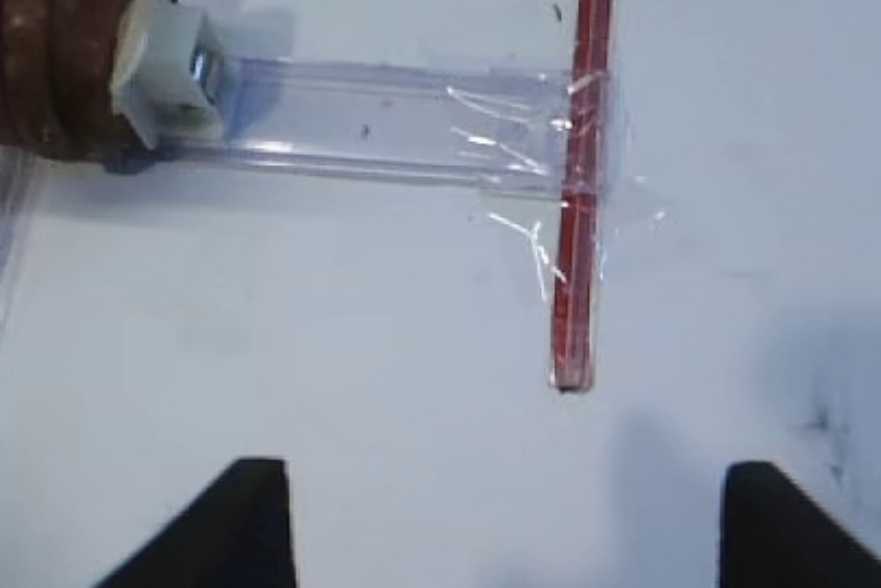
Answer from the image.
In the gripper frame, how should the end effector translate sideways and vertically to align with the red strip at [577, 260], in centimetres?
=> 2.1 centimetres right, 4.0 centimetres down.
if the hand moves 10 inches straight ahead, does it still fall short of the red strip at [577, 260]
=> No.
